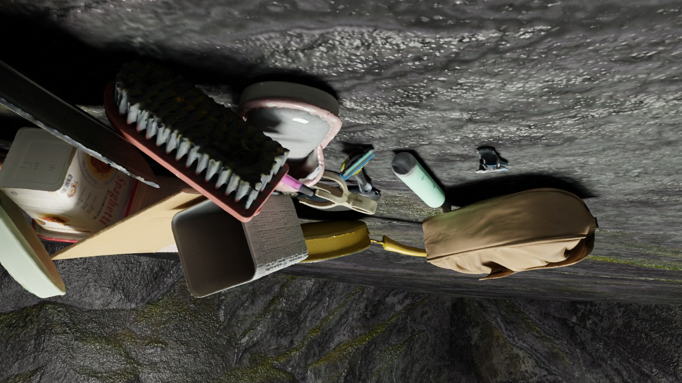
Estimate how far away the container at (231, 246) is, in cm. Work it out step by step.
Edge pixels: (179, 257), (298, 219)
Physical span parallel to the image plane ≈ 13.5 cm
Span in the image = √((298 - 179)² + (257 - 219)²) = 125 px
Focal length ≈ 490 px
Depth = focal length × physical span / span in the image = 490 × 13.5 / 125 = 52.9 cm
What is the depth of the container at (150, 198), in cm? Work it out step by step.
Edge pixels: (173, 177), (157, 252)
Physical span parallel to the image plane ≈ 11.0 cm
Span in the image = √((173 - 157)² + (252 - 177)²) = 77 px
Depth = focal length × physical span / span in the image = 490 × 11.0 / 77 = 70.0 cm
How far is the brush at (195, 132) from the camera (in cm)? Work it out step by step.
Edge pixels: (114, 79), (273, 191)
Physical span parallel to the image plane ≈ 14.8 cm
Span in the image = √((273 - 114)² + (191 - 79)²) = 194 px
Depth = focal length × physical span / span in the image = 490 × 14.8 / 194 = 37.4 cm
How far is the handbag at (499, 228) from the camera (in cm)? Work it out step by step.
Edge pixels: (425, 249), (595, 218)
Physical span parallel to the image plane ≈ 21.8 cm
Span in the image = √((595 - 425)² + (249 - 218)²) = 173 px
Depth = focal length × physical span / span in the image = 490 × 21.8 / 173 = 61.7 cm
